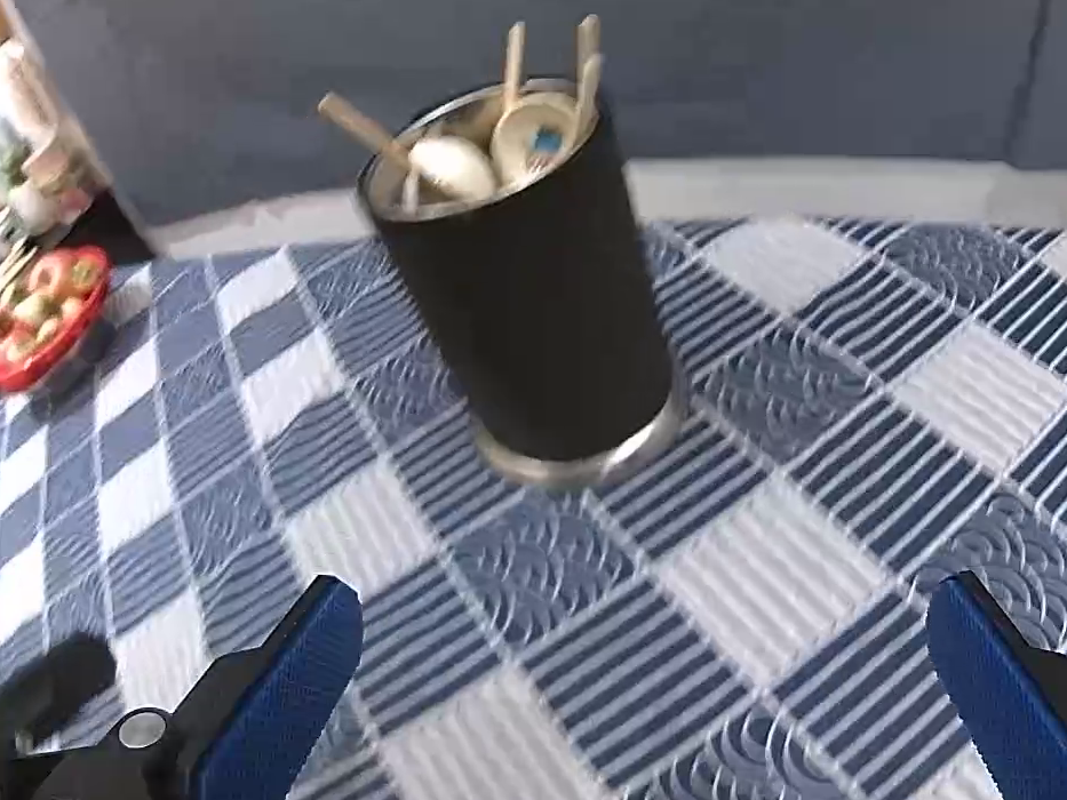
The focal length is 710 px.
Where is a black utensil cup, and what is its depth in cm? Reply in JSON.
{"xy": [532, 297], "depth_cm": 27.4}
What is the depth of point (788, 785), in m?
0.24
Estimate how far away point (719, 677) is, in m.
0.28
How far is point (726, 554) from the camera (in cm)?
31.9
